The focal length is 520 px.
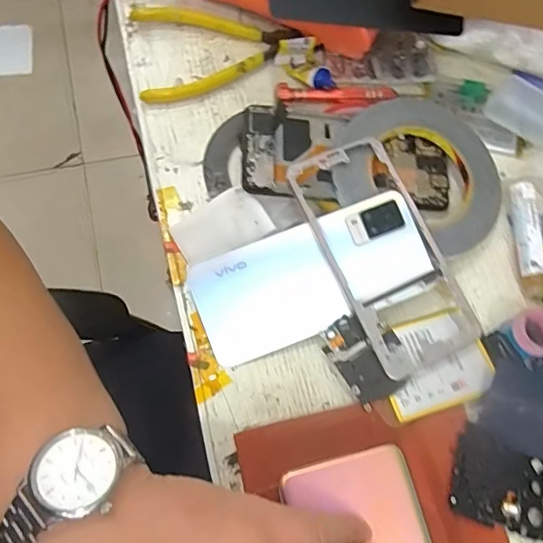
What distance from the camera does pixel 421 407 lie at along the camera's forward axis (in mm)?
329

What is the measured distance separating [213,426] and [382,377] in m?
0.111

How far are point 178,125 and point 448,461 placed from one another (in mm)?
304

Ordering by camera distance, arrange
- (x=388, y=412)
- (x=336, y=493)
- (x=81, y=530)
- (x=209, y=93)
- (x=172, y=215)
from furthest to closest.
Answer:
(x=209, y=93) > (x=172, y=215) > (x=388, y=412) > (x=336, y=493) > (x=81, y=530)

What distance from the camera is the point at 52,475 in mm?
225

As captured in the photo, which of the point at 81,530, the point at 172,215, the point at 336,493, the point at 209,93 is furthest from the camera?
the point at 209,93

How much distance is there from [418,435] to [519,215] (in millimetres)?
178

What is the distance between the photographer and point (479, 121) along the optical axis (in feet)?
1.393

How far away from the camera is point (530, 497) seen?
0.322 meters

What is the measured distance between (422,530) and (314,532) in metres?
0.077

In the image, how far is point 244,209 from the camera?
1.183 ft

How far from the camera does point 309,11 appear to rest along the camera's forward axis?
0.405 meters

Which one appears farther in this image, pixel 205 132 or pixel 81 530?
pixel 205 132

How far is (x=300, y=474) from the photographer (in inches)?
11.15

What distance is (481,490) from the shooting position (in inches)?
12.52

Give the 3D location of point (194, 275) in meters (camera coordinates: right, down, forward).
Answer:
(-0.052, 0.002, 0.350)

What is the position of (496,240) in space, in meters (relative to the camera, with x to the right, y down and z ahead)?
(0.169, -0.023, 0.391)

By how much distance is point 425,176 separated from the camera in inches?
15.32

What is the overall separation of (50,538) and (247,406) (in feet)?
0.454

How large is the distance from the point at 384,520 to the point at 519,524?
10.0cm

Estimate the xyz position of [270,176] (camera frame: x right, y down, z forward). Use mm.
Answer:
(-1, -66, 363)

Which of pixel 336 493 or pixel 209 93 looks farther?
pixel 209 93
